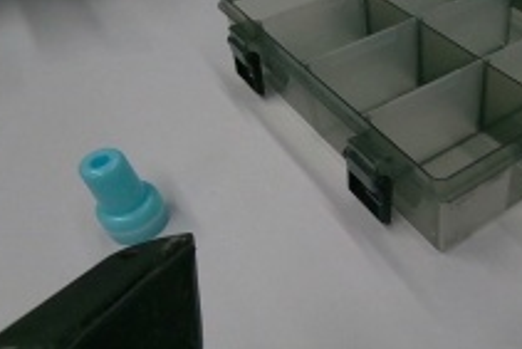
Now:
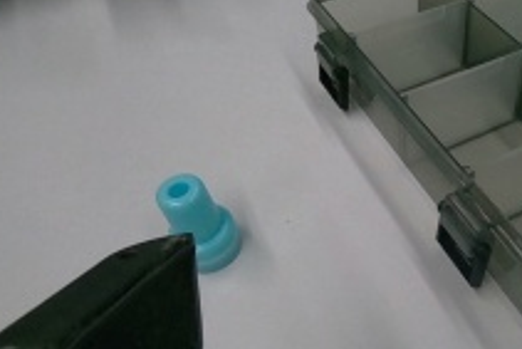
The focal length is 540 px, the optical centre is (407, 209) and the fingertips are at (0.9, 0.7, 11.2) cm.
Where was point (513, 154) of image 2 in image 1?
[403, 99]
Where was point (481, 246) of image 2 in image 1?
[381, 179]
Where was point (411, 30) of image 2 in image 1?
[314, 15]
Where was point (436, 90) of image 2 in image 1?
[337, 57]
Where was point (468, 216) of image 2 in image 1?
[369, 154]
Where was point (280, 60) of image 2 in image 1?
[201, 62]
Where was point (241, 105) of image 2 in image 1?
[164, 102]
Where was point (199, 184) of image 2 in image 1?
[120, 156]
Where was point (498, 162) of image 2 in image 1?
[392, 108]
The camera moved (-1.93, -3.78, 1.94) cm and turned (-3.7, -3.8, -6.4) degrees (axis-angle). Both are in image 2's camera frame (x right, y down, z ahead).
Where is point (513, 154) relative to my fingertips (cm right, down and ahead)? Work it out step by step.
In image 1: (403, 99)
Lens distortion: small
Corrected for the turn = (403, 99) rotated by (3.7, 3.8, 6.4) degrees = (453, 64)
Disparity in y = 64 - 154 = -90 px
Pixels from centre = 64 - 209 = -145 px
Depth = (focal length × move down - pixels from centre × move ahead) / disparity = (540 × (-3.78) - (-145) × 1.94) / (-90) = (-2041.2 - (-281.3)) / (-90) = -1759.9 / (-90) = 19.6 cm
Right of the camera = (x - centre x) × depth / focal length = (513 - 407) × 19.6 / 540 = 3.8 cm
Down from the camera = (y - centre y) × depth / focal length = (154 - 209) × 19.6 / 540 = -2.0 cm
Offset = (right, down, depth) - fingertips = (3.8, -2.0, 19.6) - (0.9, 0.7, 11.2) = (2.9, -2.7, 8.4) cm
Is that point where the fingertips would close? no
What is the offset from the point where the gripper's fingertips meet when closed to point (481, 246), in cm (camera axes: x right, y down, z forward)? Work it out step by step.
In image 1: (381, 179)
Lens distortion: small
Corrected for the turn = (381, 179) rotated by (3.7, 3.8, 6.4) degrees = (422, 143)
Disparity in y = 143 - 246 = -103 px
Pixels from centre = 143 - 209 = -66 px
Depth = (focal length × move down - pixels from centre × move ahead) / disparity = (540 × (-3.78) - (-66) × 1.94) / (-103) = (-2041.2 - (-128.04)) / (-103) = -1913.16 / (-103) = 18.6 cm
Right of the camera = (x - centre x) × depth / focal length = (481 - 407) × 18.6 / 540 = 2.5 cm
Down from the camera = (y - centre y) × depth / focal length = (246 - 209) × 18.6 / 540 = 1.3 cm
Offset = (right, down, depth) - fingertips = (2.5, 1.3, 18.6) - (0.9, 0.7, 11.2) = (1.6, 0.6, 7.4) cm
Is that point where the fingertips would close? no
